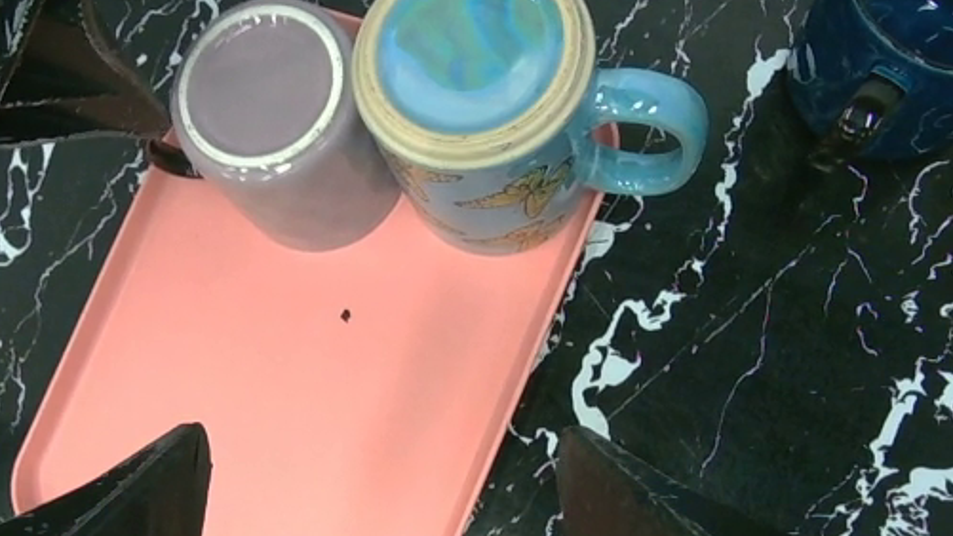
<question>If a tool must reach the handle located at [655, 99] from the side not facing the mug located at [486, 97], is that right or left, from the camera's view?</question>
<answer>right</answer>
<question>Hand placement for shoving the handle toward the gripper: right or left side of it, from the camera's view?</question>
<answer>right</answer>
